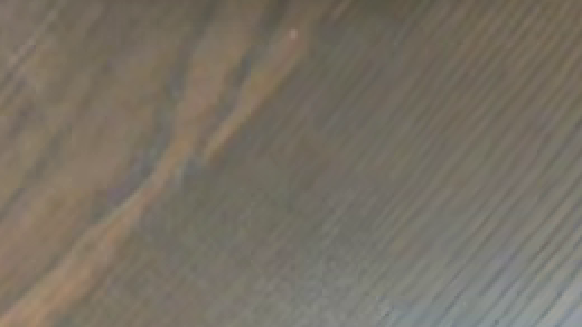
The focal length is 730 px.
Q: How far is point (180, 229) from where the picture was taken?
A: 29.4 cm
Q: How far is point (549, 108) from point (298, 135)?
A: 9.6 cm
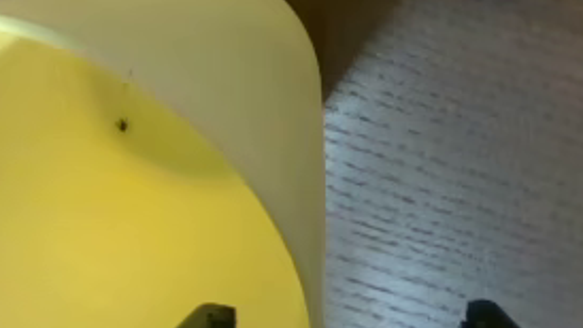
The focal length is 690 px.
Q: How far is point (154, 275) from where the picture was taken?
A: 14.3 cm
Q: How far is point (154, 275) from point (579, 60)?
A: 10.0 cm
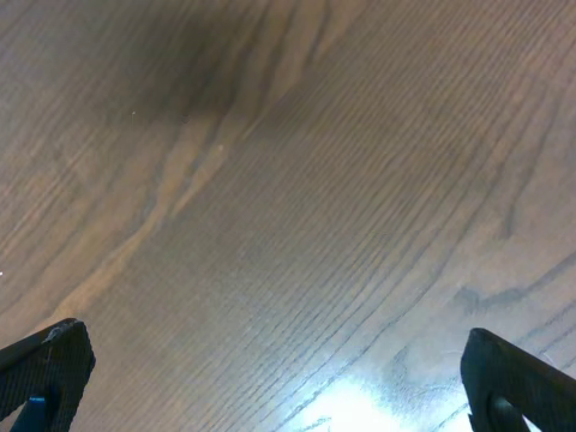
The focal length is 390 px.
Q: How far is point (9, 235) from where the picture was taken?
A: 28.9 cm
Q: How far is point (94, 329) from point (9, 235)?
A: 9.9 cm
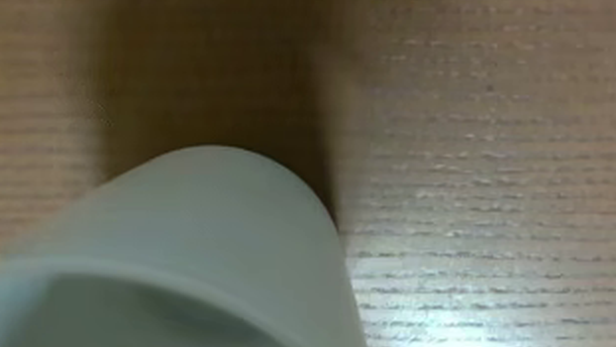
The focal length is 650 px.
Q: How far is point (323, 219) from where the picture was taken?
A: 14.8 cm
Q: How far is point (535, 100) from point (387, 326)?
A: 6.8 cm
